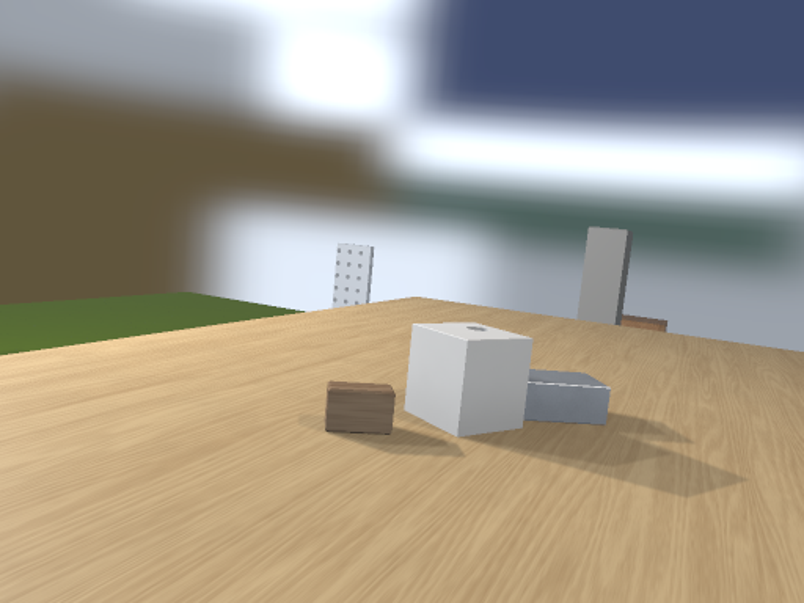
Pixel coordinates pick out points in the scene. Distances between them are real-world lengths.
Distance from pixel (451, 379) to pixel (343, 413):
77 millimeters
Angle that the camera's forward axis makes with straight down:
83°
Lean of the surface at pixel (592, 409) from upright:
0°
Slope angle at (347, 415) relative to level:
90°
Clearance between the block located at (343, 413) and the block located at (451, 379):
31 millimeters
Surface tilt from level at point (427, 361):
90°
